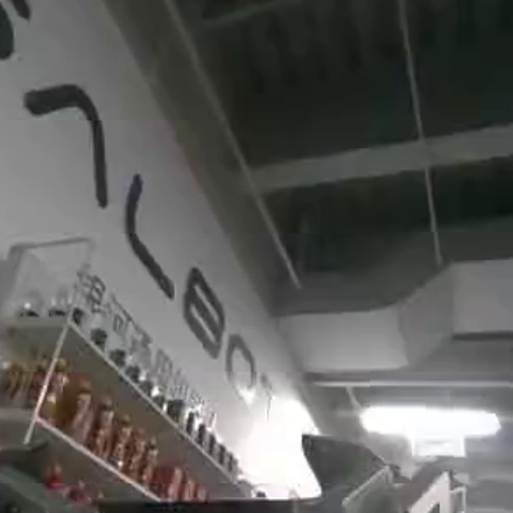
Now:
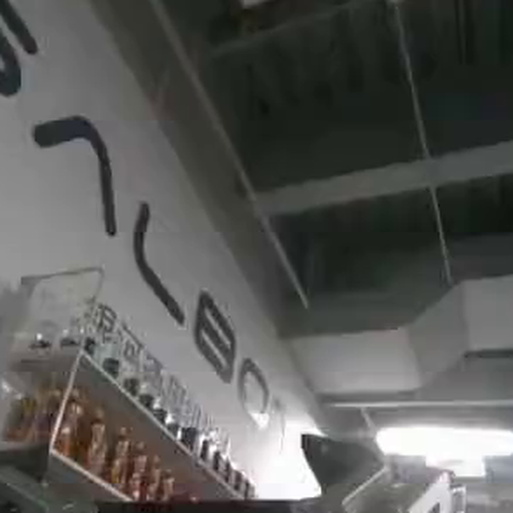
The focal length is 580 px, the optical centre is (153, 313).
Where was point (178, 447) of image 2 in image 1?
[164, 419]
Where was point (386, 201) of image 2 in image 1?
[380, 181]
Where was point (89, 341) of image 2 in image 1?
[77, 311]
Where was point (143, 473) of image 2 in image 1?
[128, 444]
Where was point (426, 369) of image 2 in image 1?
[413, 350]
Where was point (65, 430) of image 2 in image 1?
[50, 398]
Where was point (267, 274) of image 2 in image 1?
[259, 251]
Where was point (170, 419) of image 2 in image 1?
[156, 392]
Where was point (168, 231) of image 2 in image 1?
[160, 204]
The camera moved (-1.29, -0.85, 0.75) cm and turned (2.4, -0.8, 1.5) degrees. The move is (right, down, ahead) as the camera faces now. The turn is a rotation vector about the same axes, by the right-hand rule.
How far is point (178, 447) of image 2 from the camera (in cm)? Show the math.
Match in image 1: (164, 419)
Lens distortion: small
Without the rotation = (164, 419) rotated by (-2.4, 0.8, -1.5) degrees = (175, 444)
Parallax in x = 175 − 178 = -3 px, too small to triangulate
Depth by eye ≈ 234.1 cm
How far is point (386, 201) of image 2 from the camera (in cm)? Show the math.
Match in image 1: (380, 181)
Lens distortion: small
Without the rotation = (380, 181) rotated by (-2.4, 0.8, -1.5) degrees = (384, 200)
Parallax in x = 384 − 386 = -2 px, too small to triangulate
Depth by eye ≈ 456.0 cm
